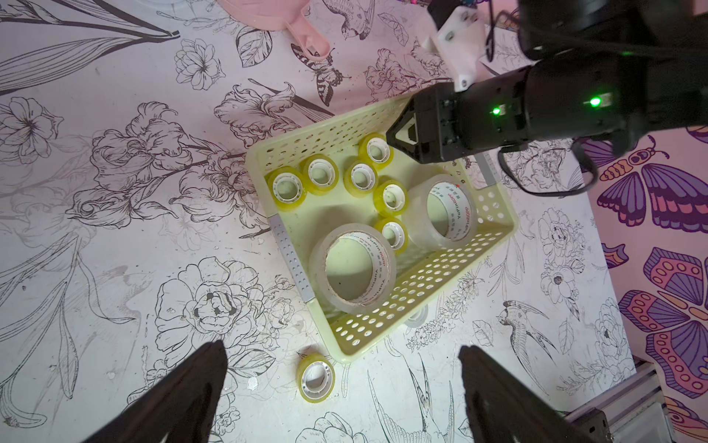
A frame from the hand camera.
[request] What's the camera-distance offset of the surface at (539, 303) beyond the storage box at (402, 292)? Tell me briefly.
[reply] Roughly 134 mm farther from the camera.
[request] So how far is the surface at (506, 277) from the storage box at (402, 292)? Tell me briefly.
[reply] approx 238 mm
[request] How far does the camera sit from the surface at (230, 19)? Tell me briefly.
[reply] Estimated at 330 mm.
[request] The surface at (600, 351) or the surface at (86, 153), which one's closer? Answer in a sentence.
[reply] The nearer one is the surface at (86, 153).
